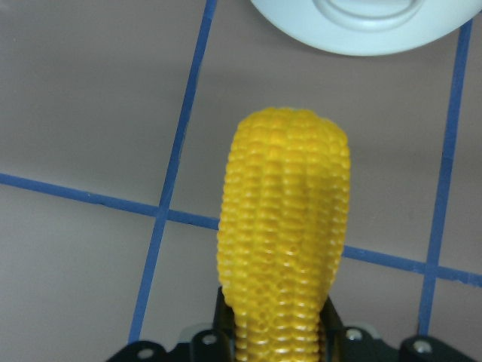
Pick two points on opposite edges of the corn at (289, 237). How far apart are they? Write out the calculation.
True span ≈ 4.9 cm
Edges: (219, 228), (341, 244)
Apparent span = √((341 - 219)² + (244 - 228)²) = 123 px
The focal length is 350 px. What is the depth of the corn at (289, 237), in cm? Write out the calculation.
Distance from the camera = focal length × true span / apparent span = 350 × 4.9 / 123 = 13.9 cm
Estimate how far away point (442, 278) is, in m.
0.292
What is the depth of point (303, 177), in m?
0.132
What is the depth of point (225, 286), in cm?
13.7
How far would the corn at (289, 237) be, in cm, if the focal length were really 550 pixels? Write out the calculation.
Distance from the camera = focal length × true span / apparent span = 550 × 4.9 / 123 = 21.9 cm
